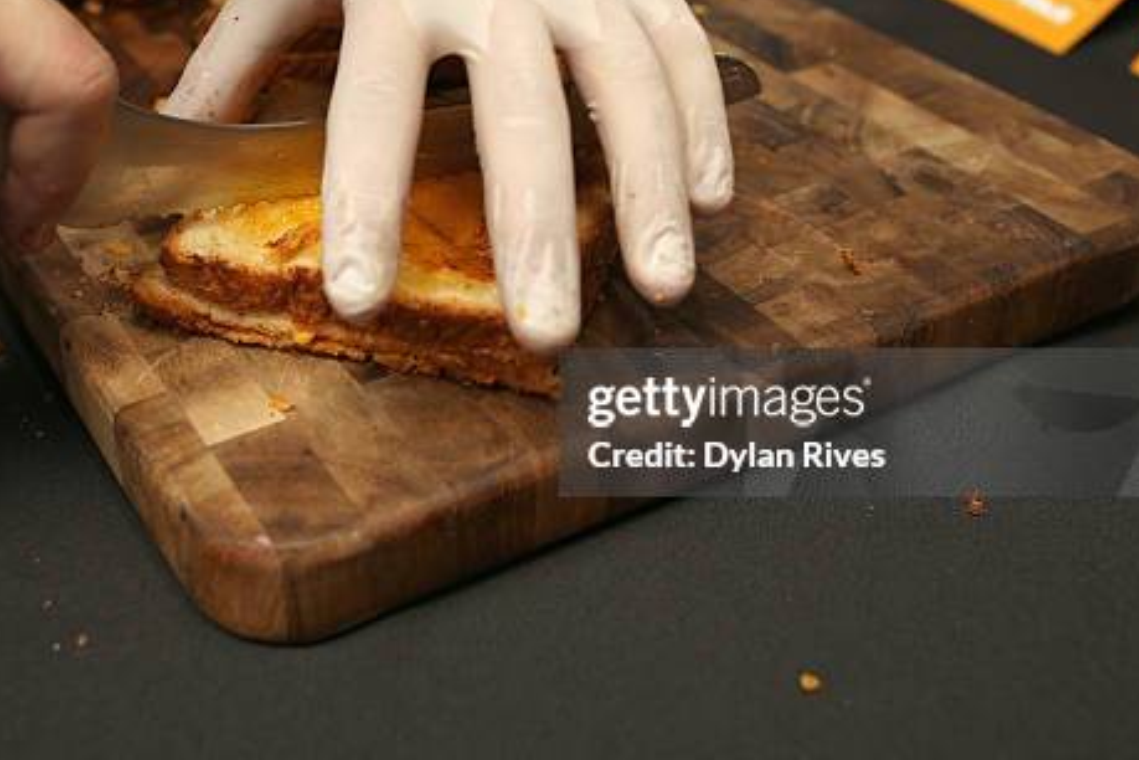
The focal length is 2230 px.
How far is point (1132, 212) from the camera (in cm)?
71.8
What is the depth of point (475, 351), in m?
0.648
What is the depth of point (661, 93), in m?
0.645
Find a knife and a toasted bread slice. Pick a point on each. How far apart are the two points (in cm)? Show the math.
Knife: pixel (271, 155), depth ≈ 66.9 cm
Toasted bread slice: pixel (418, 316), depth ≈ 64.5 cm
Gap across the image ≈ 6.5 cm
Depth gap = 66.9 - 64.5 = 2.4 cm
Distance = √(gap across the image² + depth gap²) = √(6.5² + 2.4²) = 6.9 cm
